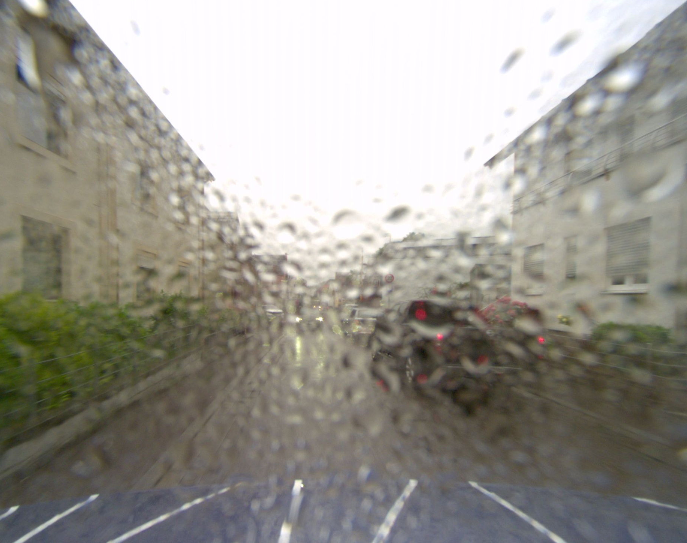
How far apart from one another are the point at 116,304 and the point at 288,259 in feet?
128

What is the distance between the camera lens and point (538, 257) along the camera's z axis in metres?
11.2

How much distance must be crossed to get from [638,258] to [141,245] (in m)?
11.5

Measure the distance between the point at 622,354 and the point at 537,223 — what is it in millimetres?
5417

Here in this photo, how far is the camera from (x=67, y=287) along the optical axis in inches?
231

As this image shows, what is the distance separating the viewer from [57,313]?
4.43m

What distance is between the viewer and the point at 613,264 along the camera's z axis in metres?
8.48

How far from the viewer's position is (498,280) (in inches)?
573

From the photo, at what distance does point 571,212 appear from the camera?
388 inches

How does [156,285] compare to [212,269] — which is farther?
[212,269]

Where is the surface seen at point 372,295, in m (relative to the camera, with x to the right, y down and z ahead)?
(3.31, 3.34, 45.28)

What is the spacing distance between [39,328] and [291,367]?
20.7 ft

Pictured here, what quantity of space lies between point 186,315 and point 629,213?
32.5 ft

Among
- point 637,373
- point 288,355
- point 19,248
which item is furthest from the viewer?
point 288,355

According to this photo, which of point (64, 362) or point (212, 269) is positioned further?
point (212, 269)

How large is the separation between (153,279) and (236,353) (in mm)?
3476

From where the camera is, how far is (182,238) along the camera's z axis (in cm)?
1155

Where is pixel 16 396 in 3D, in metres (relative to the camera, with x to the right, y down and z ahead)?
(-3.08, 1.15, 2.69)

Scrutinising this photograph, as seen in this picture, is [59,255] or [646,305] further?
[646,305]

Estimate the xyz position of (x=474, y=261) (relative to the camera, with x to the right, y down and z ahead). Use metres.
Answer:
(9.79, -0.55, 28.29)

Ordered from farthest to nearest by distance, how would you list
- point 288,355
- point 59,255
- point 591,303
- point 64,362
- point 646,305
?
point 288,355, point 591,303, point 646,305, point 59,255, point 64,362

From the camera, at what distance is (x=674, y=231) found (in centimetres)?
716

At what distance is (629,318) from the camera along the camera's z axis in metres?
7.87
